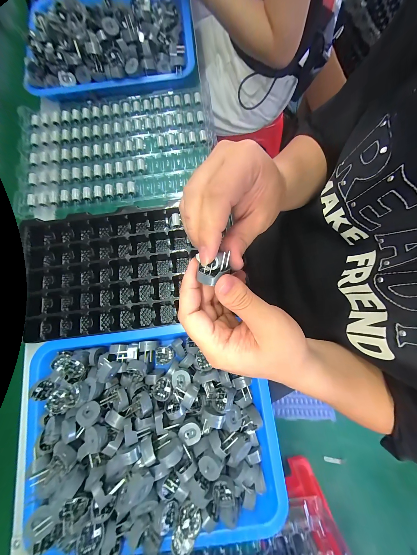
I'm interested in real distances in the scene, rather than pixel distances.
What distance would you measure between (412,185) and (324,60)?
0.734m

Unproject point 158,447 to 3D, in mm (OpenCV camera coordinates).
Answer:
(-62, 212, 239)

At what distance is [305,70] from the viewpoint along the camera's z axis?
56.1 centimetres

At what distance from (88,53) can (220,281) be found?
0.493 meters

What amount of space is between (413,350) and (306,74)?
791mm

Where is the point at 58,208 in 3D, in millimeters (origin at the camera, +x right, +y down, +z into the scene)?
(-263, -121, 336)

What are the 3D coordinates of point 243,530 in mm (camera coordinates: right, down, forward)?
(42, 308, 232)

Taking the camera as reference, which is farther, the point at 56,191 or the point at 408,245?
the point at 56,191

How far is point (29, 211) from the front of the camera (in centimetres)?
33.7

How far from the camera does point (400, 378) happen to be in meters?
0.201

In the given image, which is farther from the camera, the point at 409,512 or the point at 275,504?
the point at 409,512

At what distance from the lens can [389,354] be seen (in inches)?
7.84

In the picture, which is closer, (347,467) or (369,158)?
(369,158)

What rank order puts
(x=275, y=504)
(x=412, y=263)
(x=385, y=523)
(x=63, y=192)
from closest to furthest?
(x=412, y=263) → (x=275, y=504) → (x=63, y=192) → (x=385, y=523)

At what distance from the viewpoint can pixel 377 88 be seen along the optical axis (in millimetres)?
195

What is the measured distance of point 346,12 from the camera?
748 mm

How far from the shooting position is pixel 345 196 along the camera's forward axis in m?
0.236

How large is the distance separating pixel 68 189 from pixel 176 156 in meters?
0.202

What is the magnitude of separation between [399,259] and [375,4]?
127.3 cm

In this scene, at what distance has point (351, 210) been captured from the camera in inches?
9.10

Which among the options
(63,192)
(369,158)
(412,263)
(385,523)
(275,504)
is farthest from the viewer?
(385,523)

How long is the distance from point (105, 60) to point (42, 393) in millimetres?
561

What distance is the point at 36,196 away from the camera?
1.119 ft
